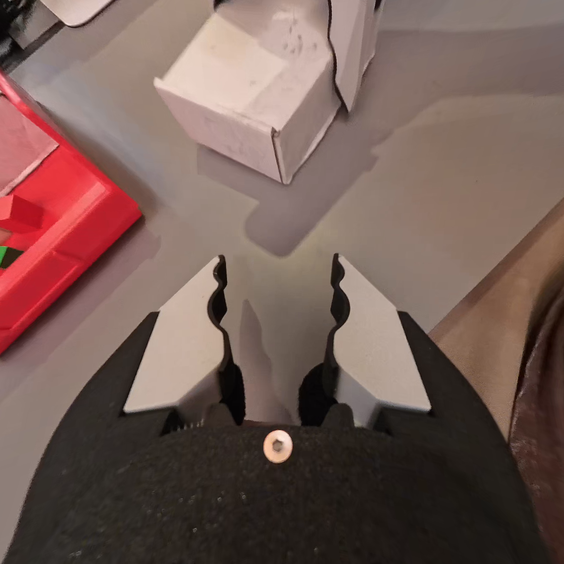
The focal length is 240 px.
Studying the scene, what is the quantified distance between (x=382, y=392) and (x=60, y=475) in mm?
75

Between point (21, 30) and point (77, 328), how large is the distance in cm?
46.9

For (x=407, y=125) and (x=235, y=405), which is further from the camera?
(x=407, y=125)

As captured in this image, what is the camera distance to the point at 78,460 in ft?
0.17

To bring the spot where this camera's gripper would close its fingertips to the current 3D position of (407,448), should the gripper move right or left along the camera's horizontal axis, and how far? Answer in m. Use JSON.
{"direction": "right", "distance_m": 0.026}

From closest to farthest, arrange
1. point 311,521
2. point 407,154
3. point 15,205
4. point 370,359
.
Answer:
point 311,521 → point 370,359 → point 407,154 → point 15,205

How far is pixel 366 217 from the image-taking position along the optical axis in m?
0.18

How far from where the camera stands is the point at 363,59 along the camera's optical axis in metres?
0.16

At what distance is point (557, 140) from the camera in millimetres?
172

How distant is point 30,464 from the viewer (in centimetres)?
18.3

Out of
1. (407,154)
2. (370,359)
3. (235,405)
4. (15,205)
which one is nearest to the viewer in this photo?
(370,359)

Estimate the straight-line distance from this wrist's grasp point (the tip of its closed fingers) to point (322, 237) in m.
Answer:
0.05

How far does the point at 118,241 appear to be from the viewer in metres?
0.22

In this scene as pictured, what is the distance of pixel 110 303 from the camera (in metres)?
0.21

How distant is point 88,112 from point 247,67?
8.98 inches

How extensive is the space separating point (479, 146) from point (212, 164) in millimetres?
221

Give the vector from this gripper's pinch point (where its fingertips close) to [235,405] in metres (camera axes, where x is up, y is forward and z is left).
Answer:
(-0.102, 0.015, 0.033)

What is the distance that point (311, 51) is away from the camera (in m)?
0.16

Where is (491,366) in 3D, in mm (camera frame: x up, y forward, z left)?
(-66, 184, -162)

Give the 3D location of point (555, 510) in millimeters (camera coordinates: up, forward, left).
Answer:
(-147, 152, -176)

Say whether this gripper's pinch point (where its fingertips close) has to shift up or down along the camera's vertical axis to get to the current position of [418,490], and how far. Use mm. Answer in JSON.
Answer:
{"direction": "down", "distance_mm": 53}

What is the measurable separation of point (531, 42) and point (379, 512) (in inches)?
13.33

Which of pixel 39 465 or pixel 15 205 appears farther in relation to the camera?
pixel 15 205

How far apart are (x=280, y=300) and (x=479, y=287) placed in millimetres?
158

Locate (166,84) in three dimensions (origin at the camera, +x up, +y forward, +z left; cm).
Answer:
(14.6, 17.5, 8.5)

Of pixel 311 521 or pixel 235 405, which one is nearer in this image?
pixel 311 521

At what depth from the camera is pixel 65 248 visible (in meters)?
0.17
